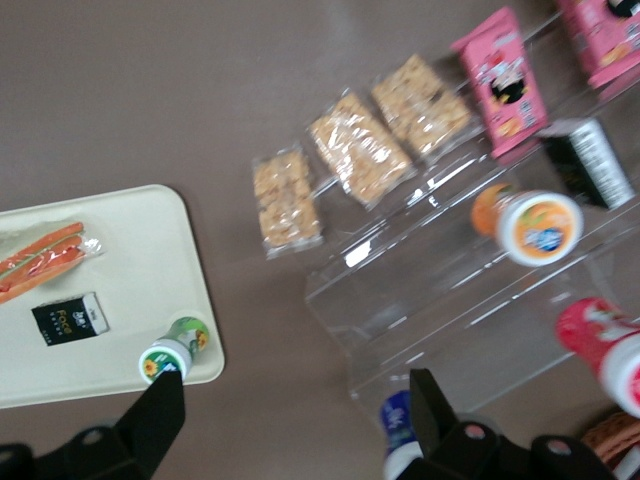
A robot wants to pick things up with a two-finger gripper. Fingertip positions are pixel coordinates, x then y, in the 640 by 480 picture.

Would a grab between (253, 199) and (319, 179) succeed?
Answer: Yes

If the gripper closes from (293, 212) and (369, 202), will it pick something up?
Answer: No

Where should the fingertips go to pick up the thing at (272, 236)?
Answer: [[252, 207], [325, 193]]

